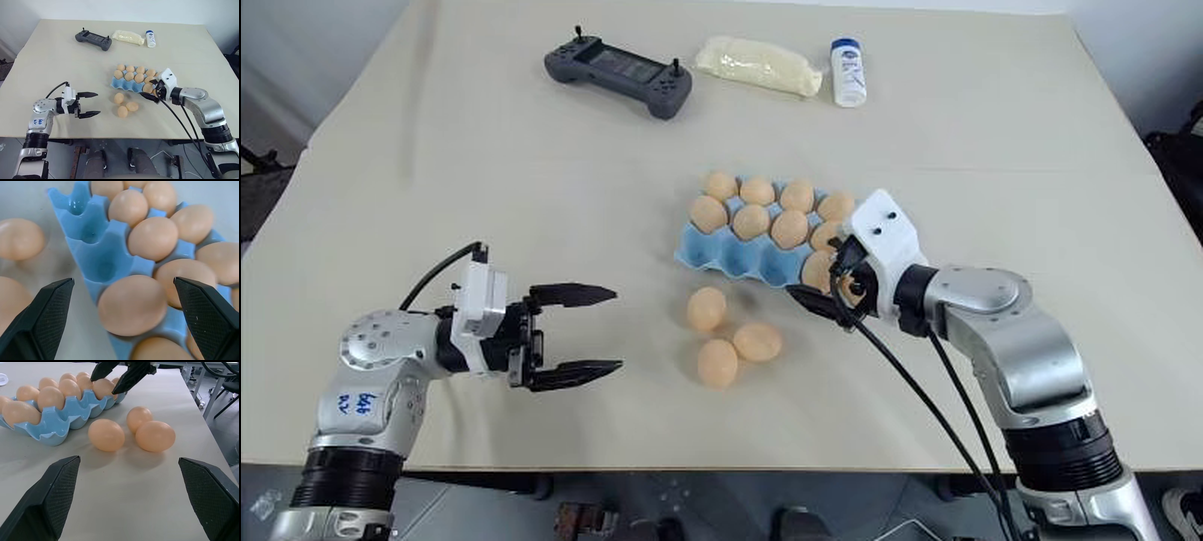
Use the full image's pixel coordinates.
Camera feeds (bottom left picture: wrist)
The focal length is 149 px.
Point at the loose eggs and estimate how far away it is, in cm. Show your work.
Pixel: (106, 434)
Endpoints: (93, 422), (119, 448)
Size in the image = sqrt((119 - 93)^2 + (448 - 422)^2) = 37 px
Physical size ≈ 4.7 cm
Distance from the camera = focal length * physical size / size in the image = 149 * 4.7 / 37 = 18.9 cm
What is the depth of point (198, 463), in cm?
8.3
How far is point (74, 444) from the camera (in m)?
0.207
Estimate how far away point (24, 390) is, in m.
0.227
